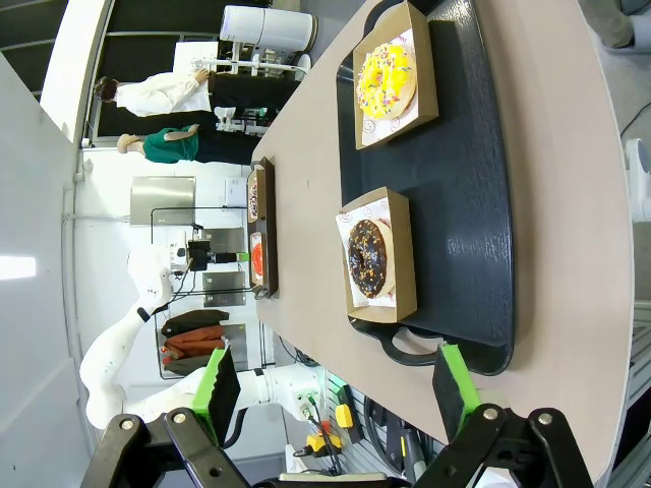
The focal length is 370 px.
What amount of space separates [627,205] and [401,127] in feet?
0.774

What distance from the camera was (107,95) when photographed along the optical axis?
83.58 inches

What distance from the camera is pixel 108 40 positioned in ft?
11.279

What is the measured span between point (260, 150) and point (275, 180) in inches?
8.61

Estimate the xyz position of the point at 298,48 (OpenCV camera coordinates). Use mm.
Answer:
(-251, -1829, 2967)

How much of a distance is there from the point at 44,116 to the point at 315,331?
3.548 metres

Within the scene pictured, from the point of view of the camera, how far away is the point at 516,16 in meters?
0.240

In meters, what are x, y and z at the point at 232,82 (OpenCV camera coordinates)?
(-0.639, -1.148, 2.274)

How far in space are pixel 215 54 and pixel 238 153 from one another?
39.93 inches

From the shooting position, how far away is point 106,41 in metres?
3.428

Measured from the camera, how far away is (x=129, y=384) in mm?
3886

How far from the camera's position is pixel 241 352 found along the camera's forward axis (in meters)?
4.470

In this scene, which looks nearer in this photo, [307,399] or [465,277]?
[465,277]

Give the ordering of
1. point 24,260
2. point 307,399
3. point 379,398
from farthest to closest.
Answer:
point 24,260
point 307,399
point 379,398

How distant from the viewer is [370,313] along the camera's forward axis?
1.420 ft

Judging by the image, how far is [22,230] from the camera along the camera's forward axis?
2.373 m

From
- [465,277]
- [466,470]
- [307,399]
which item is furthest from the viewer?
[307,399]

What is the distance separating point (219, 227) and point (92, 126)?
6.811 feet

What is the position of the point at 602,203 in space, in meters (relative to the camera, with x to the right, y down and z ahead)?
(0.185, -0.032, 0.198)

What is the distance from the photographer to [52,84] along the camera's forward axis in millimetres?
3067

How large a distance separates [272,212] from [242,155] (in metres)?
2.346

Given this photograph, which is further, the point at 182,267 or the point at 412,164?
the point at 182,267
